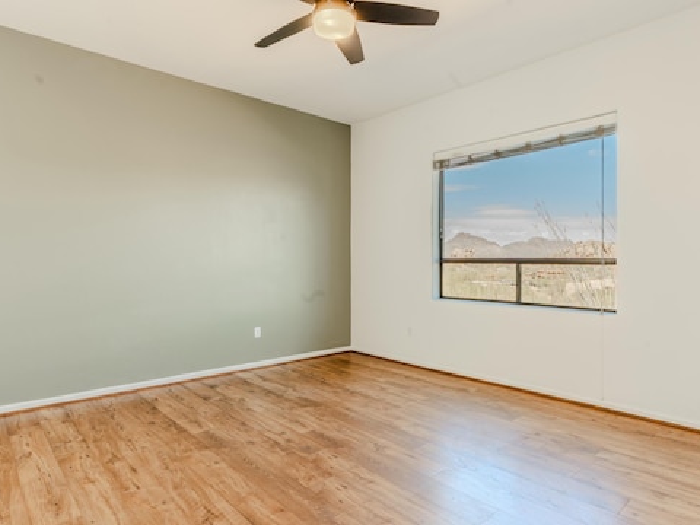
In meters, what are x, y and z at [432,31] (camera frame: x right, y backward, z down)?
(0.61, -3.20, -1.70)

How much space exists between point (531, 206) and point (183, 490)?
138 inches

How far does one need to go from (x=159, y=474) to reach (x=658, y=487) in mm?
2556

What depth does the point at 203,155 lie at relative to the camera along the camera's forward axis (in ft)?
13.7

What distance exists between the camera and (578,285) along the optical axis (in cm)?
364

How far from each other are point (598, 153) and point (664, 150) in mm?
470

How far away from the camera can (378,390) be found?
12.5 feet

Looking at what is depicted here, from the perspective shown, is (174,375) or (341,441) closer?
(341,441)

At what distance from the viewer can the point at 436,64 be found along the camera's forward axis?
147 inches

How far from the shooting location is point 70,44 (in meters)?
3.41

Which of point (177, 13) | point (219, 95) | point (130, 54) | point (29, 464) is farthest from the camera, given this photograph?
point (219, 95)

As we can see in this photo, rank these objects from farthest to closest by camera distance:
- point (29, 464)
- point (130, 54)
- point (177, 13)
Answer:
point (130, 54)
point (177, 13)
point (29, 464)

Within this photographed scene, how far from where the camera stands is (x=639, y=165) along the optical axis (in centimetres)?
315

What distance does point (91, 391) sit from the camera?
3.54 m

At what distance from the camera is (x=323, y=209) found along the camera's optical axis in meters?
5.19

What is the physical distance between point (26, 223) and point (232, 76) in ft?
6.93

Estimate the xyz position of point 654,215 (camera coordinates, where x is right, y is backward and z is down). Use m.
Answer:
(2.16, -3.09, -0.34)

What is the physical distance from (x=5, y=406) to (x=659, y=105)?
204 inches

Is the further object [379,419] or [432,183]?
[432,183]

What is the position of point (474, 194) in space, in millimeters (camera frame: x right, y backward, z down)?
(1259, -4384, -684)

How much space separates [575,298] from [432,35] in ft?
7.90

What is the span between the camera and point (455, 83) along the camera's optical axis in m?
4.14

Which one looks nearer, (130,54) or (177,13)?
(177,13)
